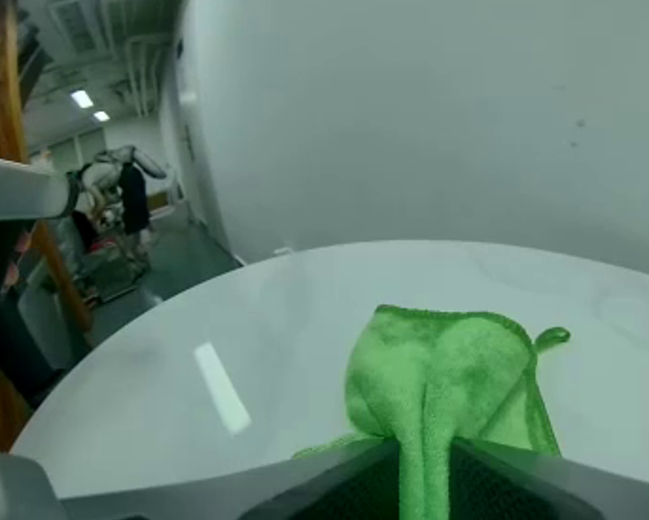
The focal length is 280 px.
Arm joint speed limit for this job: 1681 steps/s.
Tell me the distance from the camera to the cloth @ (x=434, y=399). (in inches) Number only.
4.1
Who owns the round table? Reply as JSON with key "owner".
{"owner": "can't tell from the photo"}
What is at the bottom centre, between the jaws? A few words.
a green cloth
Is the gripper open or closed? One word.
Closed
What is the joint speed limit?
The joint speed limit is 1681 steps/s.
